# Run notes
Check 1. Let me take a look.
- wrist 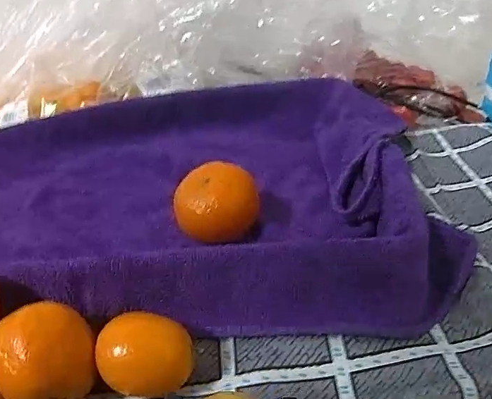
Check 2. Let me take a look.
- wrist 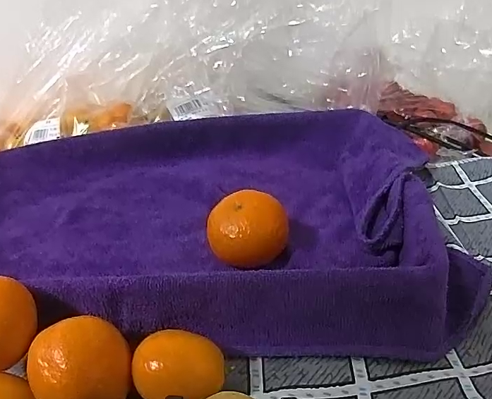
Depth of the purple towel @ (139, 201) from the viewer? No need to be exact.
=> 0.30 m
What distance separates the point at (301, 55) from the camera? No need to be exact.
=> 0.34 m
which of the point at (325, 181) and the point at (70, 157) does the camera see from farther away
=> The point at (70, 157)
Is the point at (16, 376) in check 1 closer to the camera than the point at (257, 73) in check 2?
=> Yes
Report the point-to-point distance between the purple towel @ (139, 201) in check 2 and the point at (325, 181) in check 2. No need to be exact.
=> 0.13 m
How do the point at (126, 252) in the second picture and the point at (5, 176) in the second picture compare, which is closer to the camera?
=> The point at (126, 252) in the second picture
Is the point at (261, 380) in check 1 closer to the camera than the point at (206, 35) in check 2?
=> Yes
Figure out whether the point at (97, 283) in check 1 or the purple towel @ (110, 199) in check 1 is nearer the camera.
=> The point at (97, 283) in check 1
